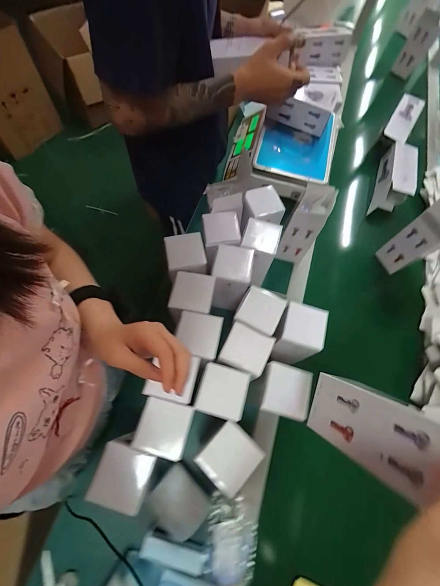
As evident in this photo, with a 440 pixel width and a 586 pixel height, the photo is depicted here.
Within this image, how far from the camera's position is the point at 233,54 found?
20.31 inches

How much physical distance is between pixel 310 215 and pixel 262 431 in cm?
43.9

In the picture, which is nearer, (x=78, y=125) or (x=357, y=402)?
(x=357, y=402)

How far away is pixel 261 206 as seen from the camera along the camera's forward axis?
55.1 centimetres

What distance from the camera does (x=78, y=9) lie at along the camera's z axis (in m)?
1.29

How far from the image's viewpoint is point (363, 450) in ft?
0.88

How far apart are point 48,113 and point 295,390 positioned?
1905 mm

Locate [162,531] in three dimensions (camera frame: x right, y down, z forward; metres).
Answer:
(-0.099, 0.415, 0.465)

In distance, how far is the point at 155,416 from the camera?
398mm

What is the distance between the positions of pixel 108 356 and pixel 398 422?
0.934 ft

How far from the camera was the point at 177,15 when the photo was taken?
391mm

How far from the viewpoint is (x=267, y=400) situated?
0.42 m

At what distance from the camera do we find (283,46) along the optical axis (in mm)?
476

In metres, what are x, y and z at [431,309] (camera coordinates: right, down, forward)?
(0.521, 0.041, 0.657)

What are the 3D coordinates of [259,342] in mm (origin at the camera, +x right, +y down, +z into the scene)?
(67, 83, 448)

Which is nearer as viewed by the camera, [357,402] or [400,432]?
[400,432]

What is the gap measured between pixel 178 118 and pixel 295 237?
1.086ft

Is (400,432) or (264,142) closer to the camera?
(400,432)

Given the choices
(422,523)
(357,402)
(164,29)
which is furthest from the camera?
(164,29)

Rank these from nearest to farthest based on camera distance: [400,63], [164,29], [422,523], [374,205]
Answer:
1. [422,523]
2. [164,29]
3. [374,205]
4. [400,63]

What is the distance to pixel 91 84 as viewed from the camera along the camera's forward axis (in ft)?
4.63

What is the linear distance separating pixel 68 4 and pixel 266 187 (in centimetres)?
165.0

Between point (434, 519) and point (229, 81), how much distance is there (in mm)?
594
